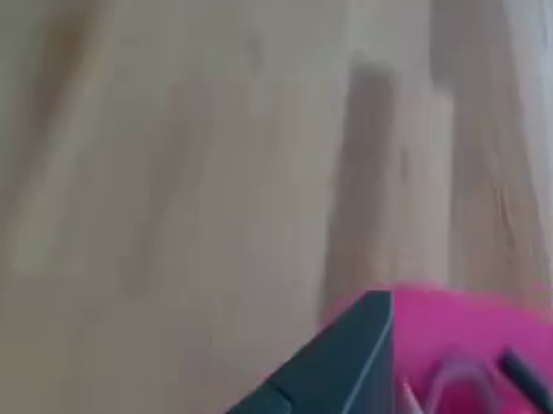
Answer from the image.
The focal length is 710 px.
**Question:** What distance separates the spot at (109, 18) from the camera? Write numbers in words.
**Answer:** two hundred forty-four millimetres

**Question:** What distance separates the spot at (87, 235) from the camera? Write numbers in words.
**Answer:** two hundred eight millimetres

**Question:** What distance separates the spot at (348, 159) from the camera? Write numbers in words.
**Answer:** two hundred forty-three millimetres

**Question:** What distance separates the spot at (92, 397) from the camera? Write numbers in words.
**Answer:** one hundred eighty-nine millimetres

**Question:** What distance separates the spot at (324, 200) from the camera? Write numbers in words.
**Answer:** two hundred thirty-four millimetres

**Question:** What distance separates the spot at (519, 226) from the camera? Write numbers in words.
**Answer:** two hundred fifty-one millimetres

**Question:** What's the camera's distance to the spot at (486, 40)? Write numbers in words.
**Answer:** two hundred ninety-three millimetres

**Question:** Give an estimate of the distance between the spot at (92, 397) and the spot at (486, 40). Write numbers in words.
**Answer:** two hundred nine millimetres

